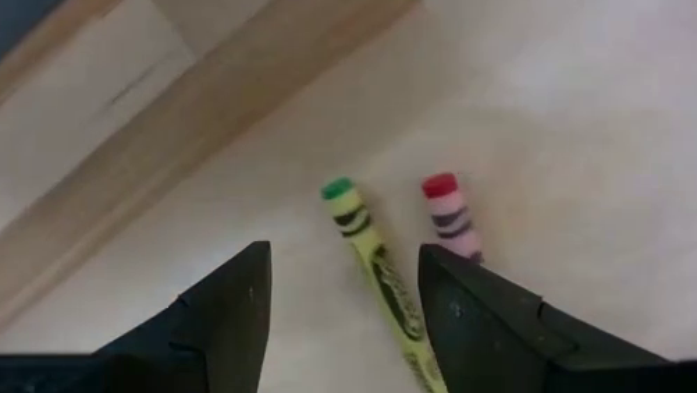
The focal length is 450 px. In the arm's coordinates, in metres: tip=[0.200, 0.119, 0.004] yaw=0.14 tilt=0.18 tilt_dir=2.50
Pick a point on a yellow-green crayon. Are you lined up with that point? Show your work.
Yellow-green crayon: pixel (384, 279)
Where the gripper would land: (349, 249)
Error right in the image ≈ 0.010 m
Error up in the image ≈ -0.007 m
Image right, in the arm's axes = (cos(yaw), sin(yaw)) = (cos(0.14), sin(0.14)) = (0.990, 0.140)
Image up, in the arm's axes = (-sin(yaw), cos(yaw)) = (-0.140, 0.990)
Move = error right × image right + error up × image up = 0.010 × (0.990, 0.140) + (-0.007) × (-0.140, 0.990) = (0.011, -0.006) m
Goal = tip + move = (0.200, 0.119) + (0.011, -0.006) = (0.211, 0.113) m
Length of the move = √(0.011² + (-0.006)²) = 0.013 m
Lined up (within 0.02 m)? 0.013 < 0.02, so yes
